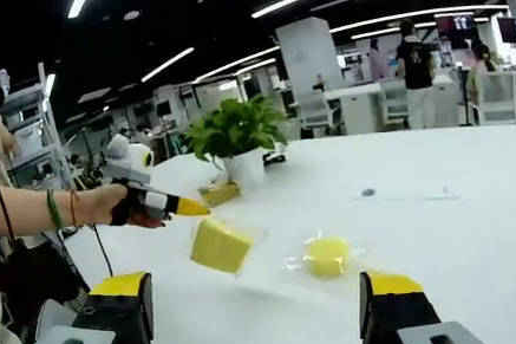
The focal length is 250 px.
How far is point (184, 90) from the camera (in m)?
5.696
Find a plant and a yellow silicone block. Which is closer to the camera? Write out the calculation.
Plant: at (239, 128), depth ≈ 81.2 cm
Yellow silicone block: at (221, 247), depth ≈ 36.4 cm
Compare the depths: 36.4 < 81.2
Closer to the camera: yellow silicone block
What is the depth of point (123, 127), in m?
5.461
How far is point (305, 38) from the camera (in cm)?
529.9
